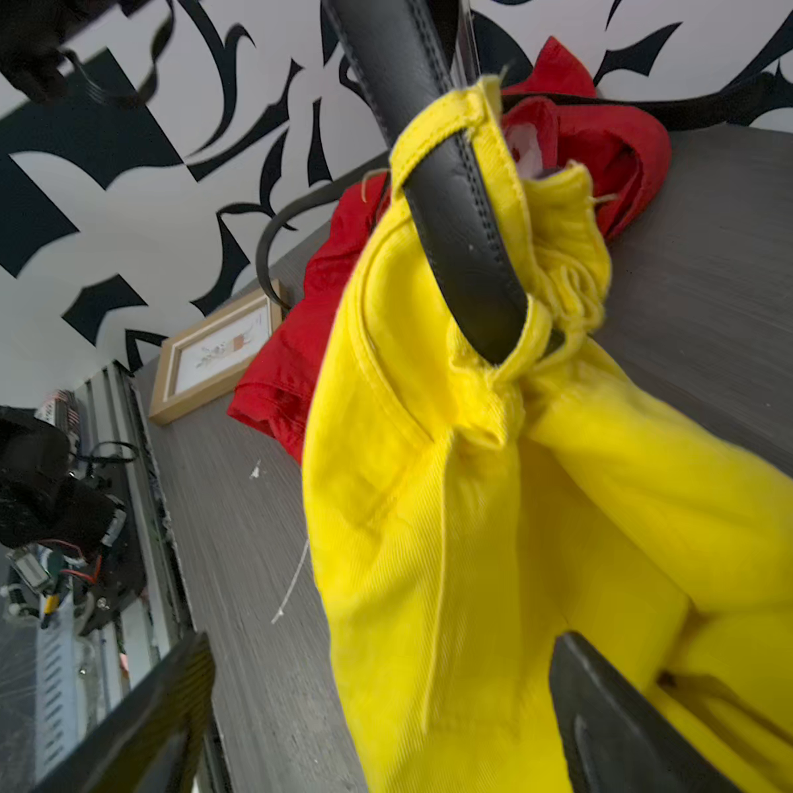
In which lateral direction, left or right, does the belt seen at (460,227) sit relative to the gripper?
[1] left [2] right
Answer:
2
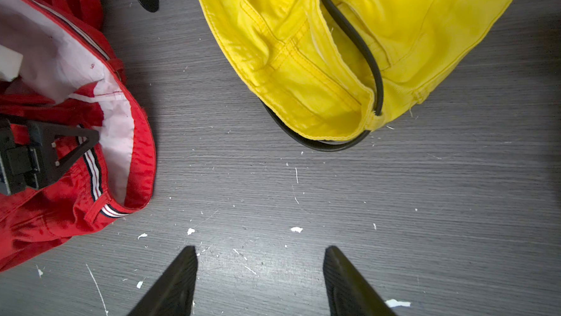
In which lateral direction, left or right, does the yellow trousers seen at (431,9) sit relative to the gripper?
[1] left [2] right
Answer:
2
